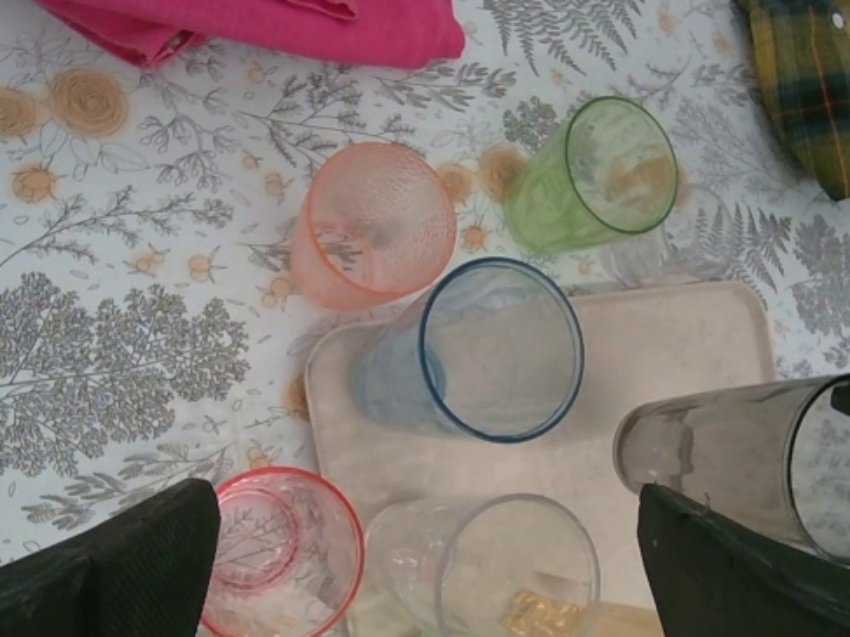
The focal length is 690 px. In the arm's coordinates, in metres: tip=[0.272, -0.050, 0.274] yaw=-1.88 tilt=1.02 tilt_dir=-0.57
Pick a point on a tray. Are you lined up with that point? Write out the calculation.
Tray: pixel (679, 339)
Where the gripper would land if lowered vertically: (255, 486)
Gap right in the image ≈ 0.318 m
Gap up in the image ≈ 0.110 m
Image right, in the arm's axes = (cos(yaw), sin(yaw)) = (cos(-1.88), sin(-1.88)) = (-0.304, -0.953)
Image up, in the arm's axes = (-sin(yaw), cos(yaw)) = (0.953, -0.304)
Move = gap right * image right + gap up * image up = 0.318 * (-0.304, -0.953) + 0.110 * (0.953, -0.304) = (0.008, -0.336) m
Goal = tip + move = (0.272, -0.050) + (0.008, -0.336) = (0.280, -0.386) m
Length of the move = sqrt(0.008^2 + (-0.336)^2) = 0.336 m
Lined up (within 0.02 m)? 0.336 >= 0.02, so no
